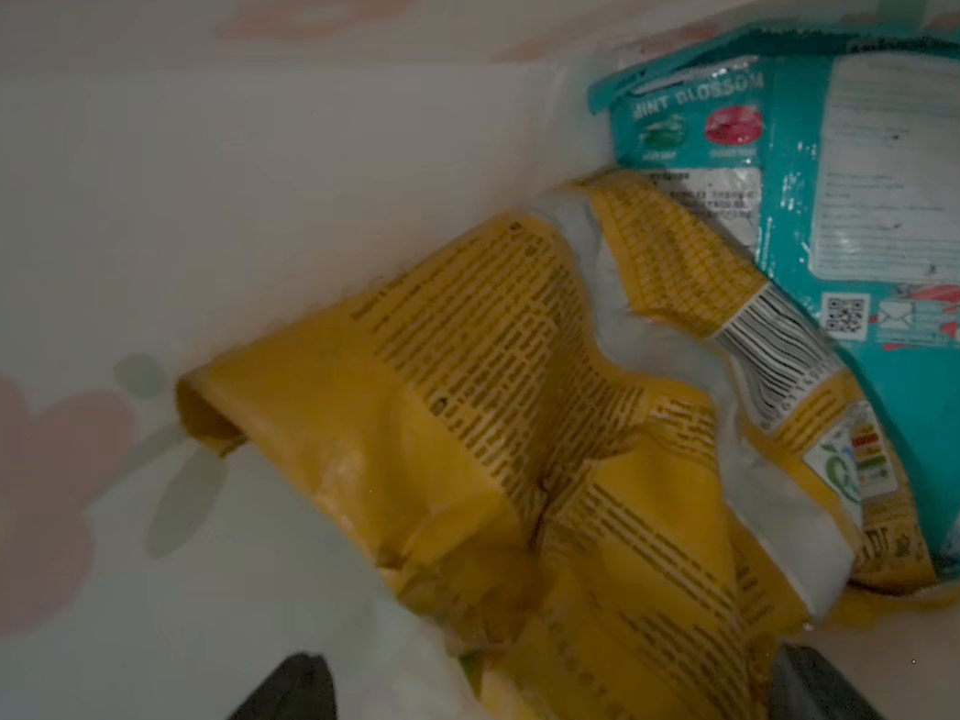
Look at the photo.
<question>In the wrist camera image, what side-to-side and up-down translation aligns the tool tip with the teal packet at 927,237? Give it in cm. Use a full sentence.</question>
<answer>In its own frame, the gripper should go toward the teal packet at 927,237 by 10.8 centimeters to the right and 3.0 centimeters up.</answer>
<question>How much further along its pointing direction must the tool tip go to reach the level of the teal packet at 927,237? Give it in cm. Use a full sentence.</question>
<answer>In the pointing direction, the distance still to close between the jaws and the teal packet at 927,237 is 10.9 centimeters.</answer>
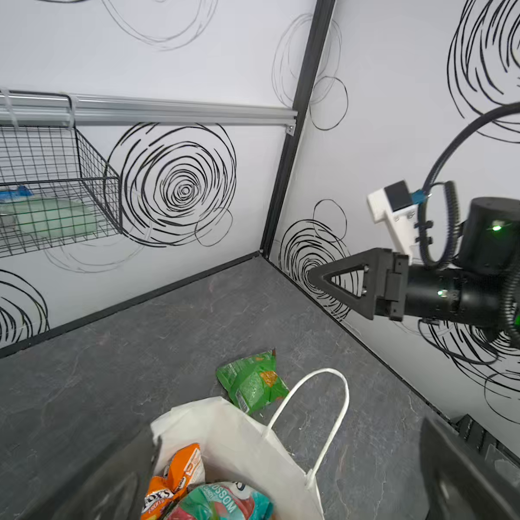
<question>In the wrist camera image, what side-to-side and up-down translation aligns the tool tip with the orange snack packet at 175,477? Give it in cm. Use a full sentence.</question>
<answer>In its own frame, the gripper should go toward the orange snack packet at 175,477 by 14.8 centimeters to the left and 32.1 centimeters down.</answer>
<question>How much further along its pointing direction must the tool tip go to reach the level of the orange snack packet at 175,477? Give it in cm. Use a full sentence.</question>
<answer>In the pointing direction, the distance still to close between the jaws and the orange snack packet at 175,477 is 16.1 centimeters.</answer>
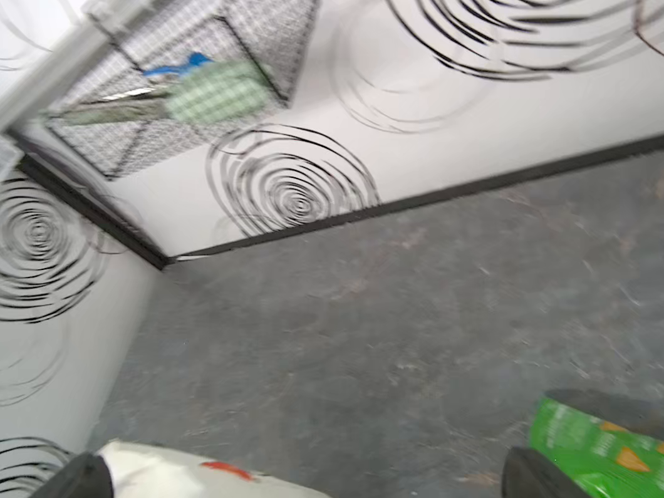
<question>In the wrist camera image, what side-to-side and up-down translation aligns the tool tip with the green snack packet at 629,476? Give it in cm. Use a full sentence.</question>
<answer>In its own frame, the gripper should go toward the green snack packet at 629,476 by 21.5 centimeters to the right and 17.5 centimeters down.</answer>
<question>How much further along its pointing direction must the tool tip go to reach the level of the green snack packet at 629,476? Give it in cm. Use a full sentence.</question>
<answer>In the pointing direction, the distance still to close between the jaws and the green snack packet at 629,476 is 12.3 centimeters.</answer>
